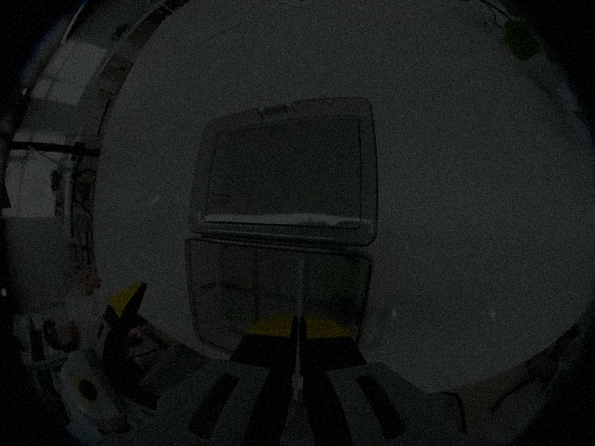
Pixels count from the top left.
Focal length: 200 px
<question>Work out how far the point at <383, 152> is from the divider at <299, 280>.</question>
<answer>13.7 centimetres</answer>
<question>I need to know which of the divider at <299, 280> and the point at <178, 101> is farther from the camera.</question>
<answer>The point at <178, 101></answer>
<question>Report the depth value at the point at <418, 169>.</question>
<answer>14.3 centimetres</answer>
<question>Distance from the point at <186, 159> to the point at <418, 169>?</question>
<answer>26.6 centimetres</answer>
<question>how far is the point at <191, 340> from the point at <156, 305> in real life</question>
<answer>9.3 centimetres</answer>
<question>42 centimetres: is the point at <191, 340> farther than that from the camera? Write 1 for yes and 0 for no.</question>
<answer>0</answer>
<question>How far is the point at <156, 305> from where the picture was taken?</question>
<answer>25.8 centimetres</answer>
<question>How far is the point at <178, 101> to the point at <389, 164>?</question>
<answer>32.5 centimetres</answer>
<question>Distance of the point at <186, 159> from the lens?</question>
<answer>21.8 centimetres</answer>
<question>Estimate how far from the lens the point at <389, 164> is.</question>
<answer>15.1 centimetres</answer>
